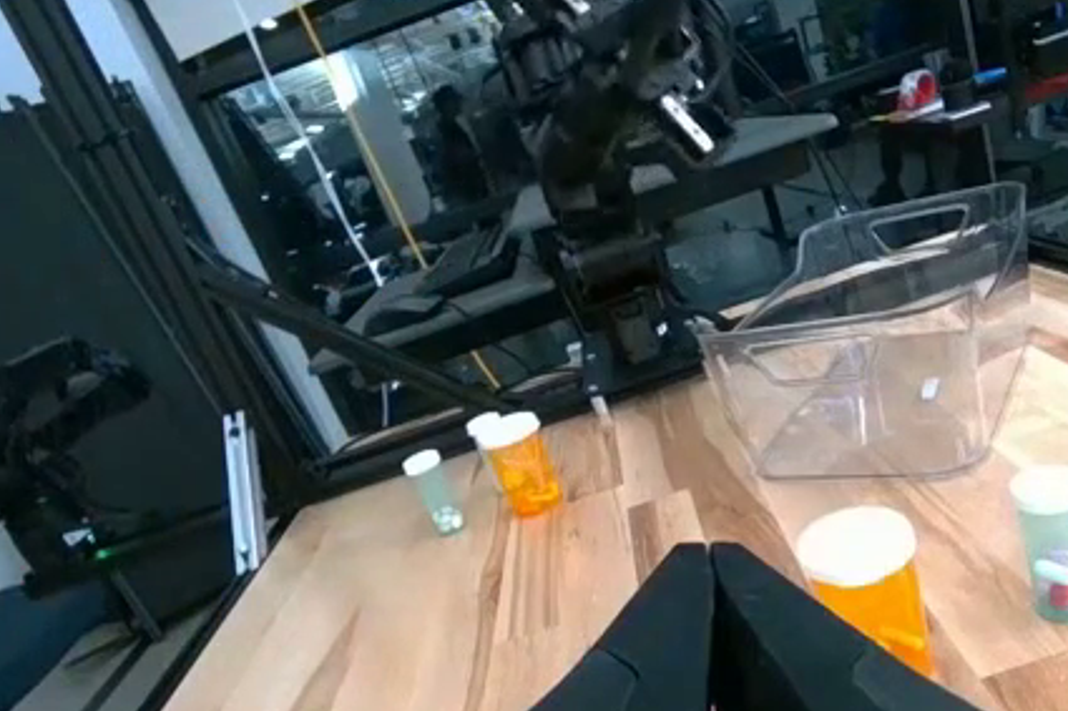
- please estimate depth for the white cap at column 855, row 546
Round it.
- 32 cm
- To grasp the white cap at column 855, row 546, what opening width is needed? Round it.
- 4 cm
